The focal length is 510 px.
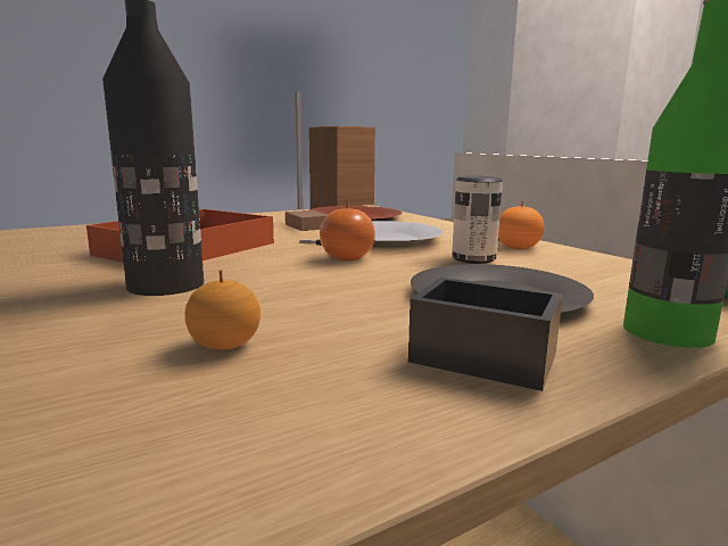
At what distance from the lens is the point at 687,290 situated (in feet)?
1.424

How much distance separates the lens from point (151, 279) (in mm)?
569

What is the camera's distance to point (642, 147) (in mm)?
1857

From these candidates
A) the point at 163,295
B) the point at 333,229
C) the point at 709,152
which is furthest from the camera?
the point at 333,229

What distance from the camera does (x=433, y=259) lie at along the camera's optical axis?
0.760 meters

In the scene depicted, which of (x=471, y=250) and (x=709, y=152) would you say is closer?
(x=709, y=152)

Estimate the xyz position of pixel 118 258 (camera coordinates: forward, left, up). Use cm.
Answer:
(72.7, 35.1, 2.0)

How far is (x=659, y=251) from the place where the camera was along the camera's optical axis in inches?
17.40

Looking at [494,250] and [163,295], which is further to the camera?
[494,250]

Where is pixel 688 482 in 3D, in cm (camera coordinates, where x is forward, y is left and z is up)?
(104.5, -66.8, -43.1)

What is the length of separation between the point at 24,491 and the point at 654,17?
2.114m

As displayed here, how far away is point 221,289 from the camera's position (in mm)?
411

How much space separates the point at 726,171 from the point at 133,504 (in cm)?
47.4

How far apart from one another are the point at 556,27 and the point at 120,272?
187.4cm

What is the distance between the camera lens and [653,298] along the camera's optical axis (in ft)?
1.481

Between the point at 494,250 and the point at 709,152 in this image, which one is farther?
the point at 494,250

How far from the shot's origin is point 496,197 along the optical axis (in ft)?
2.359

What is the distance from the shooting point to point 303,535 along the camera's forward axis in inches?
9.07

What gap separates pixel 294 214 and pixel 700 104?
730 millimetres

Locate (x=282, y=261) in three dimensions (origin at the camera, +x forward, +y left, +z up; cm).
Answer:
(74.3, 11.9, 1.7)

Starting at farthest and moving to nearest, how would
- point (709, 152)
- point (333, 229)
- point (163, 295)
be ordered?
point (333, 229) > point (163, 295) > point (709, 152)

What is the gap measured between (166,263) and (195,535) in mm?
390

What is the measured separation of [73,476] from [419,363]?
0.799ft
